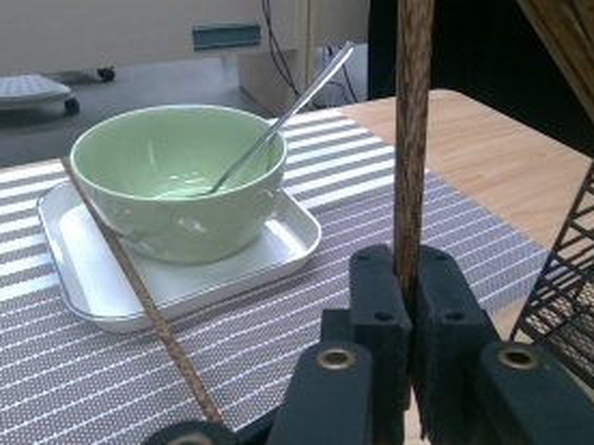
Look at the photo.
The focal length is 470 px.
Not the length, the width: how wide is the green bowl @ (149, 158)? Measure in mm. Leave out the unit.

100

Let me know the depth of the striped placemat @ (33, 396). Measure in mm. Leave out the unit.

216

How far does the metal spoon @ (347, 50) lie from the point of view of this shot? Measure in mm. Leave out the unit.

300

